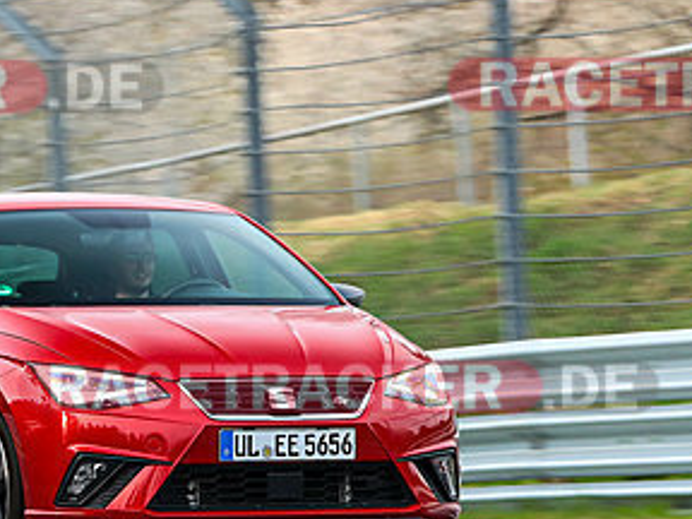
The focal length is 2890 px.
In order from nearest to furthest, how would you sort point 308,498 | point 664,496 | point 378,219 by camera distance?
point 308,498, point 664,496, point 378,219

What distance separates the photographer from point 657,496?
1269 cm

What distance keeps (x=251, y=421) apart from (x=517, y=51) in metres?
4.27

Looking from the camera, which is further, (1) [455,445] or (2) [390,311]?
(2) [390,311]

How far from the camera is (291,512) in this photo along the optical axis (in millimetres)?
10175

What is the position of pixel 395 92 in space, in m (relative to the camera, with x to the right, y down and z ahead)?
(0.25, -0.85, 14.67)

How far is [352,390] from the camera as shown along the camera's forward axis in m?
10.4

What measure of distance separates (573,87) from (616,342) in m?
1.57

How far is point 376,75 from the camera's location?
48.0 ft

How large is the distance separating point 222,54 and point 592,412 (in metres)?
3.15

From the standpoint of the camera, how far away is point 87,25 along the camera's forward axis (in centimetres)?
1588

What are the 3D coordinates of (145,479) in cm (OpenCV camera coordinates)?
(-70, 76, 1008)

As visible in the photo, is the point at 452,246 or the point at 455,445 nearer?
the point at 455,445

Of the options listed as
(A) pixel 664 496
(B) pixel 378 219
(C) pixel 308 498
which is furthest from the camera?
(B) pixel 378 219

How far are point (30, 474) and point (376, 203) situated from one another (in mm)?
4906

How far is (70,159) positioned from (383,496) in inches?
250

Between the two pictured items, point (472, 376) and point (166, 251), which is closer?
point (166, 251)

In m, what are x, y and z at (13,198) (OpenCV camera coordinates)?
(-1.35, -0.25, 11.67)

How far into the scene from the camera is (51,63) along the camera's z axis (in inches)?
632

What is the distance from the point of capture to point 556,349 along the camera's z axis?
522 inches

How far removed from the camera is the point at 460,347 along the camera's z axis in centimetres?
1413

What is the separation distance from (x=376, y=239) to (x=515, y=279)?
1495mm

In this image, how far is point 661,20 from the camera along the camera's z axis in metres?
13.8
